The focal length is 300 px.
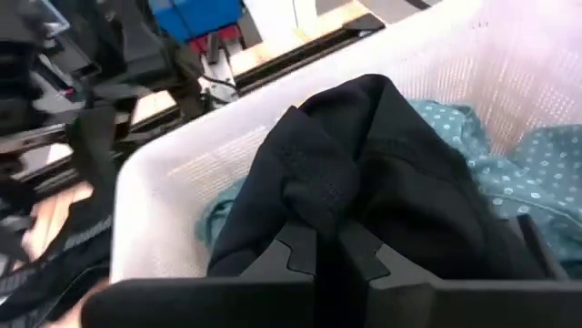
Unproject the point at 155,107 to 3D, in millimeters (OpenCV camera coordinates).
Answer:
(-278, -119, 600)

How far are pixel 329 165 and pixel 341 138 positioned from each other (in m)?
0.017

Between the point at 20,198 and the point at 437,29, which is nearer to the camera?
the point at 437,29

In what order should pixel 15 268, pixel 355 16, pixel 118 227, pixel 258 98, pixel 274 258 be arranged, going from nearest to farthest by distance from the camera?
pixel 274 258 → pixel 118 227 → pixel 258 98 → pixel 15 268 → pixel 355 16

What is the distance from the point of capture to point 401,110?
11.8 cm

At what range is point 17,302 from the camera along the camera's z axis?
39.8cm

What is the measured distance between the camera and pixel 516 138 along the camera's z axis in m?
0.234

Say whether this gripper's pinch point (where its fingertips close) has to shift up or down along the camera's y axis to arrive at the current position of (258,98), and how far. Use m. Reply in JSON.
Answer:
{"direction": "up", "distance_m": 0.065}

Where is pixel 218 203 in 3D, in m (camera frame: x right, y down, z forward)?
(-0.058, 0.029, 0.234)

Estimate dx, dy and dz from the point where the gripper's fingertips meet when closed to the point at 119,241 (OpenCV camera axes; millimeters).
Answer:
(-104, 23, 51)

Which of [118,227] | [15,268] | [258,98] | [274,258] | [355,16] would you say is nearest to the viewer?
[274,258]

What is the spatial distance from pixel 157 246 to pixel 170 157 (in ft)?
0.199

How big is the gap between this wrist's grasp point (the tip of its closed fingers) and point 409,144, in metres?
0.043

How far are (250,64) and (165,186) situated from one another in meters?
0.455

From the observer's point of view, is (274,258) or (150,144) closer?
(274,258)

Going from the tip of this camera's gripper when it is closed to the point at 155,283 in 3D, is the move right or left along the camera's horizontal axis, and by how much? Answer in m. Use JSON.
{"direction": "left", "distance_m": 0.027}

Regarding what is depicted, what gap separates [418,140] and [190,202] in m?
0.179

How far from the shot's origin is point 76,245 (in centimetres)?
42.2

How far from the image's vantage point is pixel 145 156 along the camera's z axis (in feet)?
0.650

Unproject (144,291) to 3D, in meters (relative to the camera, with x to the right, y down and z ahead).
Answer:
(-0.018, 0.015, 0.035)

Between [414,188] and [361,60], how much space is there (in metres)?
0.134

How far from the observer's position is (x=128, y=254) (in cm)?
16.1

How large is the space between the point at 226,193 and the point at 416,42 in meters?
0.182

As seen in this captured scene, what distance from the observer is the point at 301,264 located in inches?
2.48

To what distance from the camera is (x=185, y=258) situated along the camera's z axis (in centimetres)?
21.1

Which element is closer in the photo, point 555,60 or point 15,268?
point 555,60

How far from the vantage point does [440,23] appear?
8.15 inches
